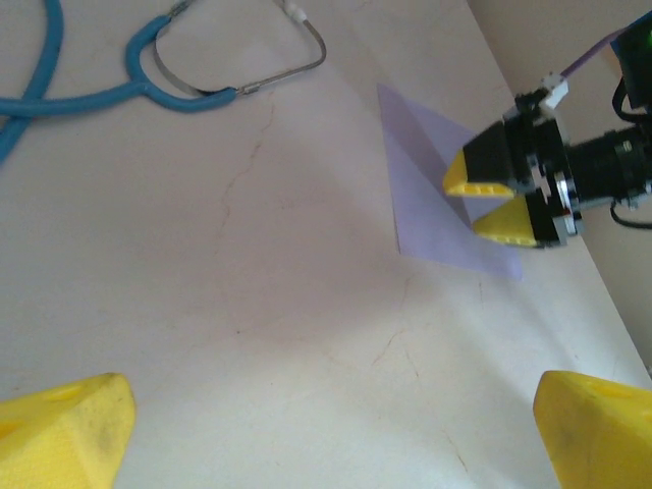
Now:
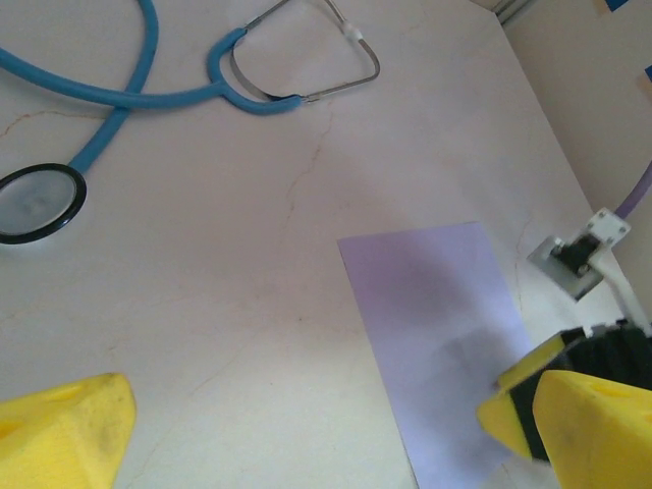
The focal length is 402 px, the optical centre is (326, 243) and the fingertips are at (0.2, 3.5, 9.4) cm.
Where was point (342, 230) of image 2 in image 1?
[286, 233]
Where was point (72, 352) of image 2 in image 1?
out of view
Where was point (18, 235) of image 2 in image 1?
out of view
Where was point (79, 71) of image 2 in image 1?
out of view
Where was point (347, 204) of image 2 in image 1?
[291, 203]
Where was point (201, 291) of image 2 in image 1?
[123, 314]
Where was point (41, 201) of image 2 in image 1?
out of view
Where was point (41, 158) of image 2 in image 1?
out of view
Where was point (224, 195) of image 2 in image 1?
[148, 205]
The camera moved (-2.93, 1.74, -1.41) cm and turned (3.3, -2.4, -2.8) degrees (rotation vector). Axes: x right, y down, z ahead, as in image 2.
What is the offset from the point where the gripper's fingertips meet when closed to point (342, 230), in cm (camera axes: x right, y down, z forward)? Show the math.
Same point in image 1: (286, 233)
Lens distortion: small
With the camera's turn undone = (286, 233) rotated by (-3.3, 2.4, 2.8) degrees = (303, 255)
Disparity in x = 303 − 342 = -39 px
Pixels from centre = 303 − 326 = -23 px
Depth = (focal length × move right − pixels from centre × move ahead) / disparity = (402 × (-2.93) − (-23) × (-1.41)) / (-39) = (-1177.86 − 32.43) / (-39) = -1210.29 / (-39) = 31.0 cm
Right of the camera = (x − centre x) × depth / focal length = (342 − 326) × 31.0 / 402 = 1.2 cm
Down from the camera = (y − centre y) × depth / focal length = (230 − 243) × 31.0 / 402 = -1.0 cm
From the fingertips = (right, down, depth) − fingertips = (1.2, -1.0, 31.0) − (0.2, 3.5, 9.4) = (1.0, -4.5, 21.6) cm
Between the fingers? no
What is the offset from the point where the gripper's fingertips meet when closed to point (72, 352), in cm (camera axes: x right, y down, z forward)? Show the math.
Same point in image 1: out of view, so can't triangulate
Depth by eye ≈ 18.1 cm
Right of the camera ≈ -11.6 cm
Down from the camera ≈ 5.0 cm
From the fingertips = (right, down, depth) − fingertips = (-11.6, 5.0, 18.1) − (0.2, 3.5, 9.4) = (-11.8, 1.5, 8.7) cm
Between the fingers? no
